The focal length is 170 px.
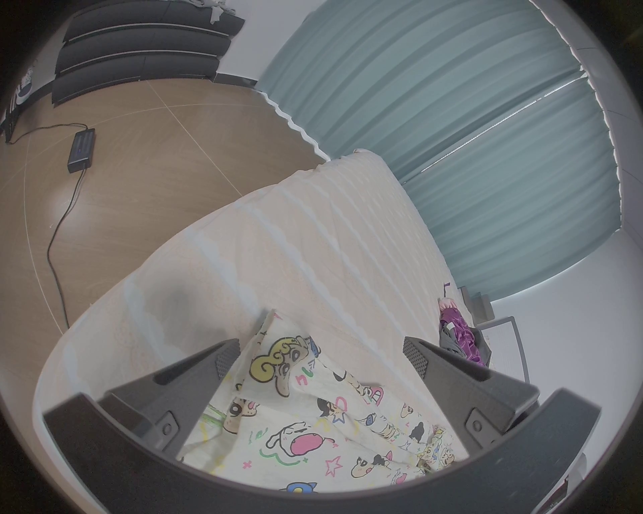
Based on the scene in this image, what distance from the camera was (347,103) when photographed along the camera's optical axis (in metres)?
1.088

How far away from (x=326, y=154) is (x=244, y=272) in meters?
1.587

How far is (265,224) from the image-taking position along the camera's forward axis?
7.68 inches

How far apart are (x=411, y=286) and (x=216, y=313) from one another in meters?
0.438

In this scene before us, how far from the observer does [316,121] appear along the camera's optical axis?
126.9 centimetres

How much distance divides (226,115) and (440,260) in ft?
5.381

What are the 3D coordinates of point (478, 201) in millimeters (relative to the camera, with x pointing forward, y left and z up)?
(1070, -1272, 448)

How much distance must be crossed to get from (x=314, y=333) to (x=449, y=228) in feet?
5.374

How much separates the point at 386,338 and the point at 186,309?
0.269m

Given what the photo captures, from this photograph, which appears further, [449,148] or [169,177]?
[449,148]

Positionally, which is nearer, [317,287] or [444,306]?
[317,287]

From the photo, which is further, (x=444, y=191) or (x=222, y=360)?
(x=444, y=191)

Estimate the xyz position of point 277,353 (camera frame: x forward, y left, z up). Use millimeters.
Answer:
(111, 31, -68)

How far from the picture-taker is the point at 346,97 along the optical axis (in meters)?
1.059

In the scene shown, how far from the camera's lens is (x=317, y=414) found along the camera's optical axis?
116 millimetres

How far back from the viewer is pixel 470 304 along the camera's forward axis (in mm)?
1529

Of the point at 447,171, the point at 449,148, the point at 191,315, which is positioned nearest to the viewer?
the point at 191,315

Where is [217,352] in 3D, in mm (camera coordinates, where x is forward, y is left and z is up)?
(68, 49, -45)

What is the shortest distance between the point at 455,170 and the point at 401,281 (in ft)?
4.192

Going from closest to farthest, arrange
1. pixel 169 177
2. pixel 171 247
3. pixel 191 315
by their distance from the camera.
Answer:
1. pixel 191 315
2. pixel 171 247
3. pixel 169 177

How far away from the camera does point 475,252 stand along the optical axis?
1.305 metres

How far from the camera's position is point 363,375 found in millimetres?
191

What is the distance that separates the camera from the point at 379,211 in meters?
0.475
